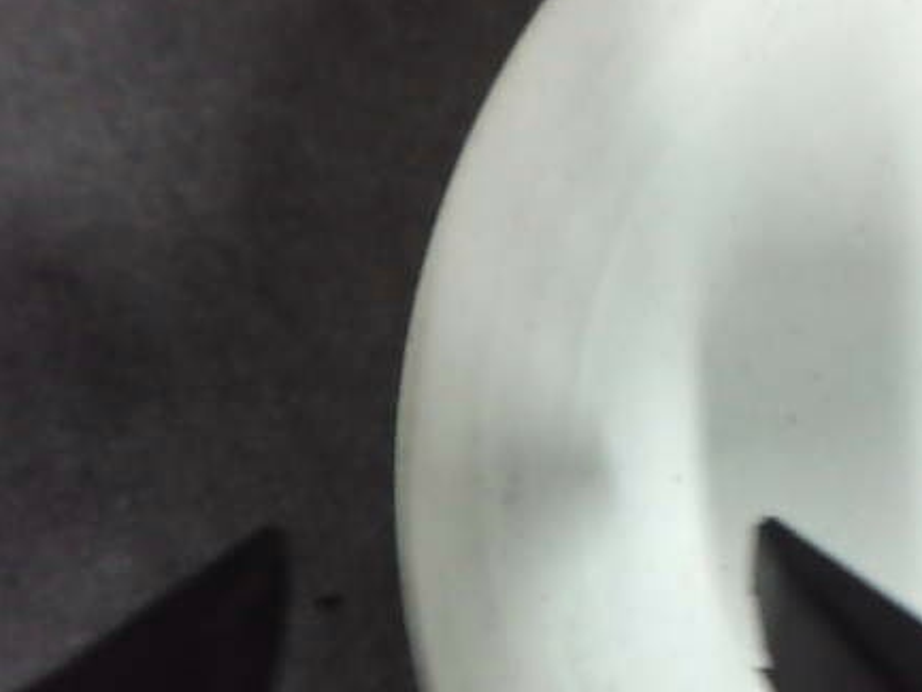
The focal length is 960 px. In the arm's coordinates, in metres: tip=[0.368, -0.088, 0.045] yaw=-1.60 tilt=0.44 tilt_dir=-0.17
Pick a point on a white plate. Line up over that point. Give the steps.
White plate: at (891, 233)
Spot straight below the gripper: (526, 542)
Gap right in the picture: about 0.056 m
Gap up in the picture: about 0.044 m
Picture right, in the arm's axes = (cos(yaw), sin(yaw)) = (cos(-1.60), sin(-1.60)) = (-0.029, -1.000)
Picture up, in the arm's axes = (-sin(yaw), cos(yaw)) = (1.000, -0.029)
Move = gap right * picture right + gap up * picture up = 0.056 * (-0.029, -1.000) + 0.044 * (1.000, -0.029) = (0.042, -0.057) m
New position = tip + move = (0.368, -0.088) + (0.042, -0.057) = (0.410, -0.145) m
Length of the move = sqrt(0.042^2 + (-0.057)^2) = 0.071 m
Lined up to begin with (within 0.02 m)? 0.071 >= 0.02, so no
